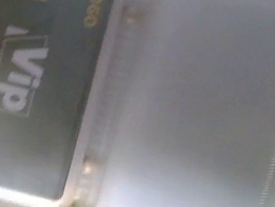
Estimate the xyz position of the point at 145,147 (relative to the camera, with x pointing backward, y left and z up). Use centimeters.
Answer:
(-15.3, -0.3, -1.6)

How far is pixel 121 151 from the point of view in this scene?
15.6cm

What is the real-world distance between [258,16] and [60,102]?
7.6 centimetres

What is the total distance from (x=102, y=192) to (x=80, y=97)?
37 millimetres

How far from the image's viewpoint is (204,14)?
0.146 meters

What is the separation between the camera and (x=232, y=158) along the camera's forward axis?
14.9 cm

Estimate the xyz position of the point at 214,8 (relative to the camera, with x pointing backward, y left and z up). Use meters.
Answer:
(-0.146, -0.027, 0.034)

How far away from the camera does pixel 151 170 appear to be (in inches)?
6.06

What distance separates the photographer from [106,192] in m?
0.158

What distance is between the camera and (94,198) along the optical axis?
16.0cm

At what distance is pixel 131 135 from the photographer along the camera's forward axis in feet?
0.506

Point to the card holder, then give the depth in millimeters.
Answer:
[150,121], 152 millimeters

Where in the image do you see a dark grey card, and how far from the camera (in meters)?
(18, 105), 0.148 meters

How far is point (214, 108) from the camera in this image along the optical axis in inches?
5.80

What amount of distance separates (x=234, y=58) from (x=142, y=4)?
0.038 m
